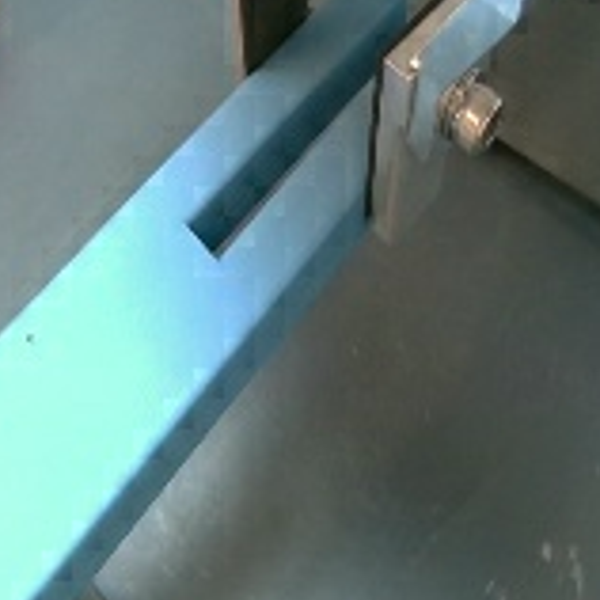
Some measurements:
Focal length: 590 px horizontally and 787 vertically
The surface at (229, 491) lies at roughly 8 inches from the camera.
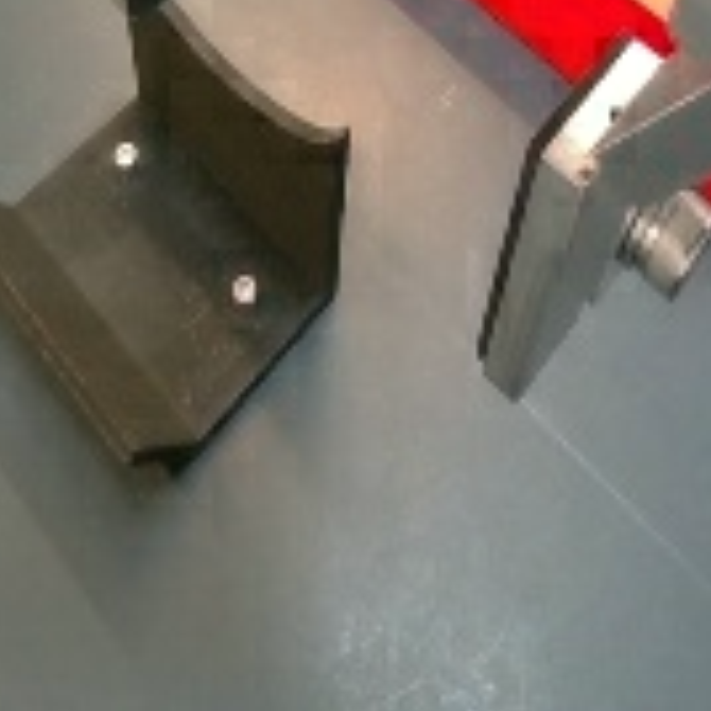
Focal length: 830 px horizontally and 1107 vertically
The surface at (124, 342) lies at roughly 13 inches from the camera.
